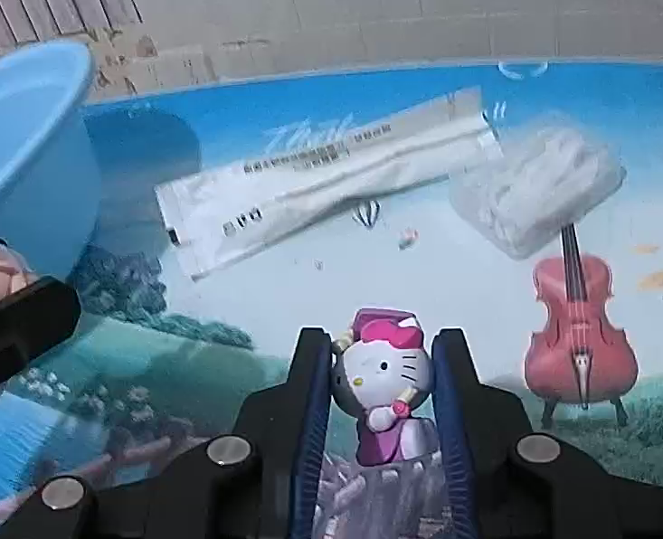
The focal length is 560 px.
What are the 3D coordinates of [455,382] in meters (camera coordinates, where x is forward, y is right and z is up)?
(0.102, 0.023, -0.022)

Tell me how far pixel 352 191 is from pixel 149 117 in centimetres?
22.5

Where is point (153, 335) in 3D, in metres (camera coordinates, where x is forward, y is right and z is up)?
(0.269, -0.090, -0.035)

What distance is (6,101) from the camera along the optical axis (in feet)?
1.192

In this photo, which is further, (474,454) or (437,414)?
(437,414)

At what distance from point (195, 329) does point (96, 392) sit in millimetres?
61

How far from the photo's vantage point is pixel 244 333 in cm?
25.6

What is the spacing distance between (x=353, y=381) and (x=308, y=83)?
317 millimetres

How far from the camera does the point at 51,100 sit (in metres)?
0.350

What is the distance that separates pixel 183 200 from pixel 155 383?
0.100m

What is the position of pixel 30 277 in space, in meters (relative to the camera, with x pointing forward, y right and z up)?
(0.146, -0.089, -0.005)

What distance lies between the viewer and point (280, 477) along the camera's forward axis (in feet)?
0.267

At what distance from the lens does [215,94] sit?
16.34 inches

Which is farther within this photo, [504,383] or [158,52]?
[158,52]

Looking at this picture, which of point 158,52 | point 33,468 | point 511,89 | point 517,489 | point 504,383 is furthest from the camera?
point 158,52

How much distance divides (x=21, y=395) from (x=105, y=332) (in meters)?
0.062

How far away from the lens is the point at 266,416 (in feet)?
0.315

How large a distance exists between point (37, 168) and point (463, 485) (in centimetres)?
24.4

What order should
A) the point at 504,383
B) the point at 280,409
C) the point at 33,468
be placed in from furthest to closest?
the point at 33,468 → the point at 504,383 → the point at 280,409

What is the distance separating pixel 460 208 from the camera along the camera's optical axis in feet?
0.883

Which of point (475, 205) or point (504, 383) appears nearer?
point (504, 383)

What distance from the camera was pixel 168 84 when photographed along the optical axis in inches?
39.34

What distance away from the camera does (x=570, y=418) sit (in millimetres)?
191
